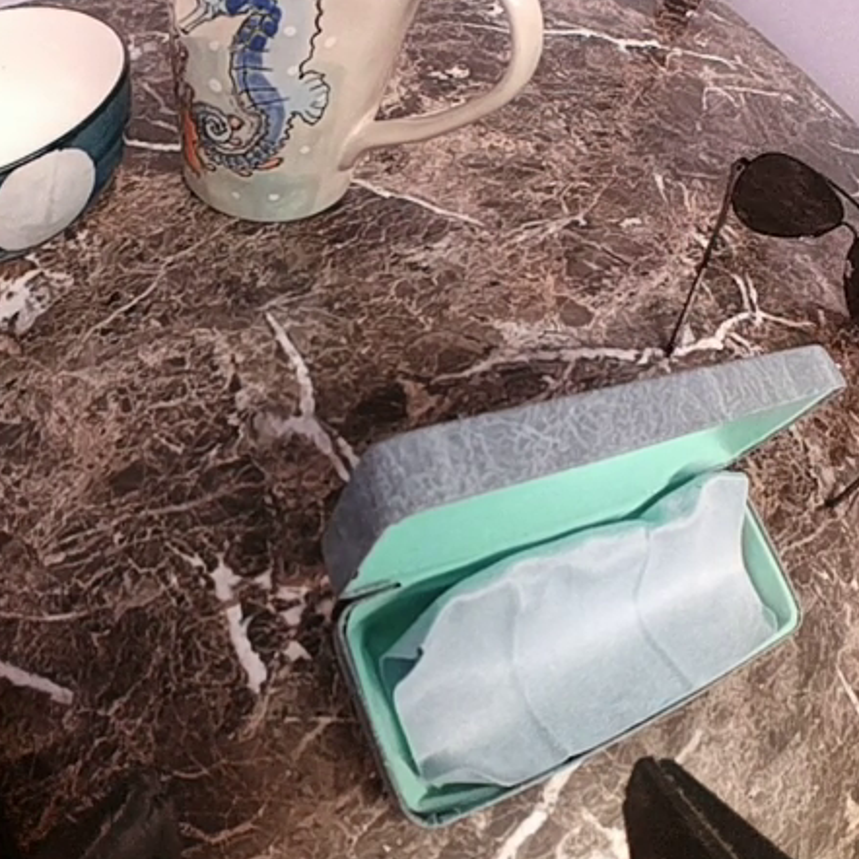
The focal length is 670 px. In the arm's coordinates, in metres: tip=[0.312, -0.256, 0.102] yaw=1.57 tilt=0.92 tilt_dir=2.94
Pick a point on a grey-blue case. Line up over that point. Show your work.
Grey-blue case: pixel (562, 440)
Where the gripper would land: (326, 788)
Error right in the picture ≈ 0.035 m
Error up in the picture ≈ 0.068 m
Picture right, in the arm's axes = (cos(yaw), sin(yaw)) = (cos(1.57), sin(1.57)) = (0.001, 1.000)
Picture up, in the arm's axes = (-sin(yaw), cos(yaw)) = (-1.000, 0.001)
Move = error right × picture right + error up × picture up = 0.035 × (0.001, 1.000) + 0.068 × (-1.000, 0.001) = (-0.068, 0.035) m
New position = tip + move = (0.312, -0.256) + (-0.068, 0.035) = (0.244, -0.221) m
Length of the move = √((-0.068)² + 0.035²) = 0.076 m
Lined up before moving (within 0.02 m)? 0.076 ≥ 0.02, so no
